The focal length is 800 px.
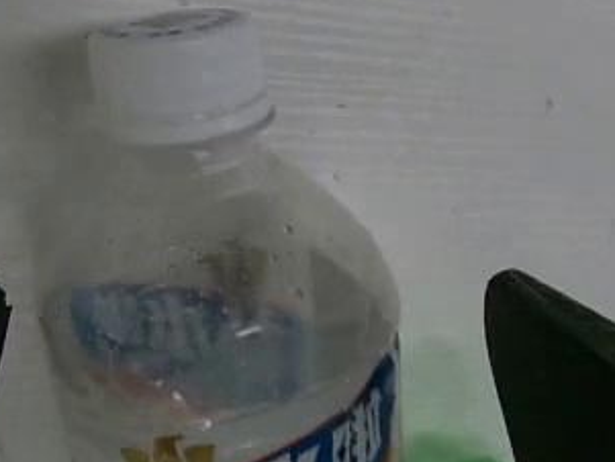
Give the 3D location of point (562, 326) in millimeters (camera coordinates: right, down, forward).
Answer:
(35, 13, 113)

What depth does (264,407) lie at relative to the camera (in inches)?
5.25

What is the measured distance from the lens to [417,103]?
0.641 feet

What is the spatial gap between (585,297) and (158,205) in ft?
0.43

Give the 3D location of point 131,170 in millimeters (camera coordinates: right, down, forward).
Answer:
(-39, -14, 177)

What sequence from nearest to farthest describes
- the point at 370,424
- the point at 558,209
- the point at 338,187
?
the point at 370,424, the point at 338,187, the point at 558,209

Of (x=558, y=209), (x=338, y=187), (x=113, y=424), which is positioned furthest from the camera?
(x=558, y=209)

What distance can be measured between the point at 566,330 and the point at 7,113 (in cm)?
11.7

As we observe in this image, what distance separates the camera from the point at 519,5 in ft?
0.64

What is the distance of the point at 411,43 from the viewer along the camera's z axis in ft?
0.62

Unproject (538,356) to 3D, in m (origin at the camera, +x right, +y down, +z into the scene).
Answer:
(0.035, 0.019, 0.124)

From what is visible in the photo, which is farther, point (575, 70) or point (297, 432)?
point (575, 70)

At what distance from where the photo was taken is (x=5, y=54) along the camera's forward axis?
0.520 feet

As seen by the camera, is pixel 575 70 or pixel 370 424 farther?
pixel 575 70

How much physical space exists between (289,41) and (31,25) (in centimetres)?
5.6

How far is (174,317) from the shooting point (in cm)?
12.7

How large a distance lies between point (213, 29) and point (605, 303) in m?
0.14

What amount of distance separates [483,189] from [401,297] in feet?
0.12

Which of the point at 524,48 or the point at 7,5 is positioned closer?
the point at 7,5

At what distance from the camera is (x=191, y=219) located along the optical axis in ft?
0.61

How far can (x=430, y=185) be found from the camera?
205 millimetres

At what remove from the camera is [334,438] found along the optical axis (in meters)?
0.14
